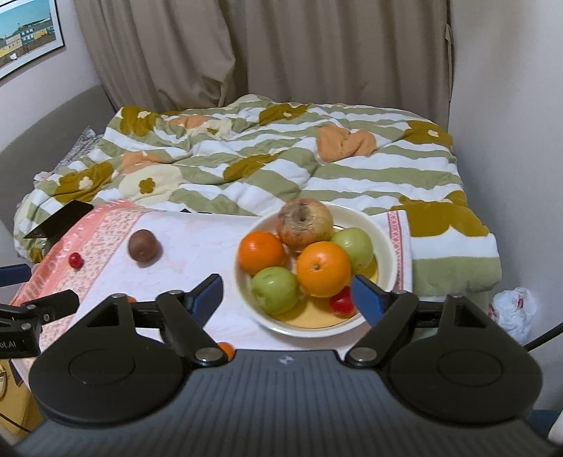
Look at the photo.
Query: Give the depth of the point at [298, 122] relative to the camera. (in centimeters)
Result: 107.8 cm
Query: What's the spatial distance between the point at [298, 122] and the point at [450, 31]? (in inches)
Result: 34.4 in
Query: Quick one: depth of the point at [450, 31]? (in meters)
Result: 0.777 m
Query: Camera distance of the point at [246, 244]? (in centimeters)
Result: 31.5 cm
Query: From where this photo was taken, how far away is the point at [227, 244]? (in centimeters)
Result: 38.6 cm
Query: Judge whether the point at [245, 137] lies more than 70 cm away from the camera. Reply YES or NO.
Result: YES
